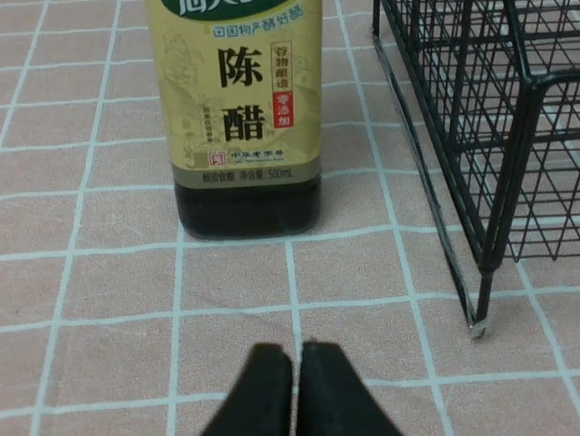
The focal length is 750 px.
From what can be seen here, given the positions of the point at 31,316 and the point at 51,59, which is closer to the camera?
the point at 31,316

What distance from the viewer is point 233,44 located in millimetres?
276

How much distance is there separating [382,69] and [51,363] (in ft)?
0.84

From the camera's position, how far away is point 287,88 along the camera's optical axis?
0.959ft

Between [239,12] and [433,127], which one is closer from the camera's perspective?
[239,12]

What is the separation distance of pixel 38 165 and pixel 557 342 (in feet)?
0.85

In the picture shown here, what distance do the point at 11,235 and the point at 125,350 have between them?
0.09 metres

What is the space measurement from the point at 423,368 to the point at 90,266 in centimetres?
14.9

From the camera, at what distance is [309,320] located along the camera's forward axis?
0.31 metres

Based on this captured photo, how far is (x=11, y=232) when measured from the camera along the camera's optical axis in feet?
1.15

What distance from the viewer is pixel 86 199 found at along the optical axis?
0.36m

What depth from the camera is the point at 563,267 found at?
32.7 cm

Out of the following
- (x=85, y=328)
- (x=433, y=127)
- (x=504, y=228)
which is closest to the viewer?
(x=504, y=228)

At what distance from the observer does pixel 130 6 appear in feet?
1.65

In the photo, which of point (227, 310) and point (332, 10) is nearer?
point (227, 310)

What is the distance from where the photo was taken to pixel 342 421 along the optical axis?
0.09 m

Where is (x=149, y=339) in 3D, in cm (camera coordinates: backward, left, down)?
(-30.3, 5.6, 4.9)

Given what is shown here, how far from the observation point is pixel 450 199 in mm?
355

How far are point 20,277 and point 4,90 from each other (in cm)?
15.1

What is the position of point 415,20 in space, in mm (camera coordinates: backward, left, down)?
(-373, -62, -97)

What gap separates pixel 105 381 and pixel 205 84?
0.393 ft

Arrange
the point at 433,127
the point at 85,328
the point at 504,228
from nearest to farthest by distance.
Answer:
the point at 504,228 → the point at 85,328 → the point at 433,127

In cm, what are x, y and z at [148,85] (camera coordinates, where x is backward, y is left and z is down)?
(-43.5, 8.2, -7.6)
